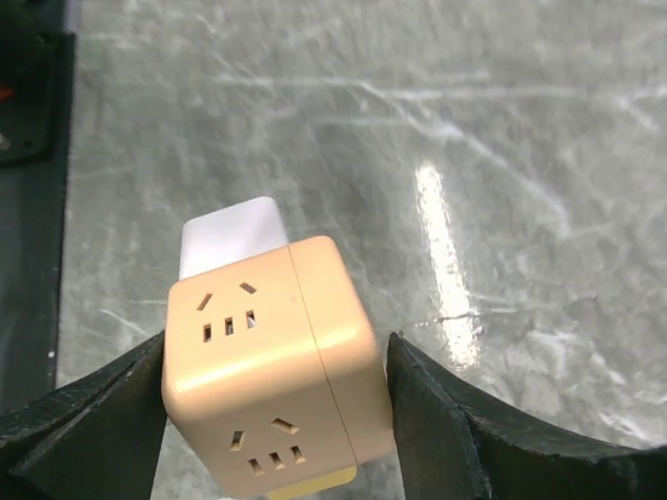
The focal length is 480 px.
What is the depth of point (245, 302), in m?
0.137
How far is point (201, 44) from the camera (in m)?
0.352
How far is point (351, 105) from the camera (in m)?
0.306
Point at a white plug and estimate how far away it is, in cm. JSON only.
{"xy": [229, 235], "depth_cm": 19.7}
